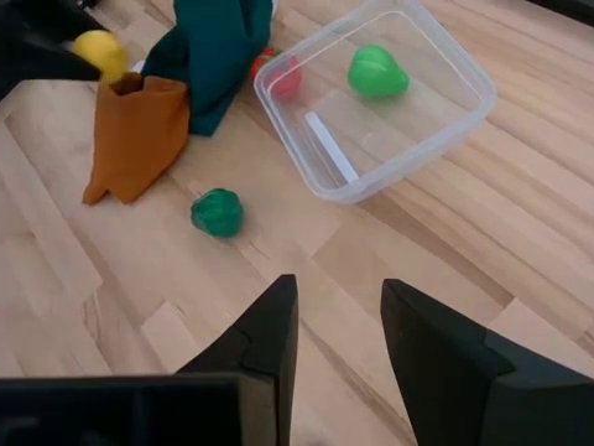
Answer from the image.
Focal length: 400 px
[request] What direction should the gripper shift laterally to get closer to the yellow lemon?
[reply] left
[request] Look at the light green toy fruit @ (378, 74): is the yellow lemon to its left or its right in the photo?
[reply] left
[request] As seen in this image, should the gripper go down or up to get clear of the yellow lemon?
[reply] down
